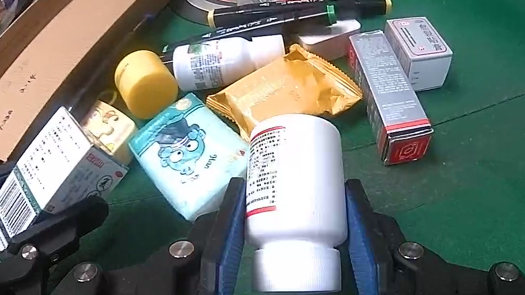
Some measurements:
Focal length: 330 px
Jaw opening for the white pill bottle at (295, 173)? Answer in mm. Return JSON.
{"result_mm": 34}
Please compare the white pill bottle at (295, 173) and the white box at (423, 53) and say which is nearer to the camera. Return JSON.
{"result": "white pill bottle"}
